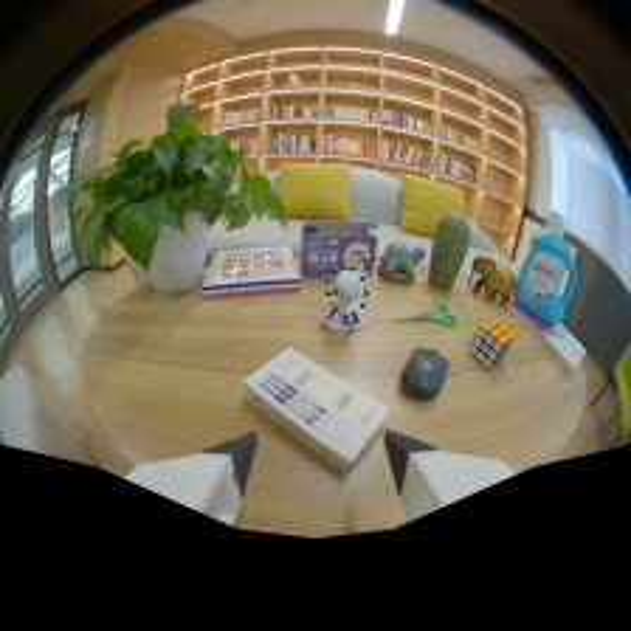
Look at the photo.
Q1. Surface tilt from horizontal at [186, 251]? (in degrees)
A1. around 73°

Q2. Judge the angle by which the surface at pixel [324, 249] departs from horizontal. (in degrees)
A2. around 88°

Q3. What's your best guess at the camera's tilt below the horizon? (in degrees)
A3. around 34°

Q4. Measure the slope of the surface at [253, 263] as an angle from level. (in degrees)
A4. around 1°

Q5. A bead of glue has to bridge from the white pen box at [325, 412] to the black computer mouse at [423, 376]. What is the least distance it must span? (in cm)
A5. around 4.7 cm

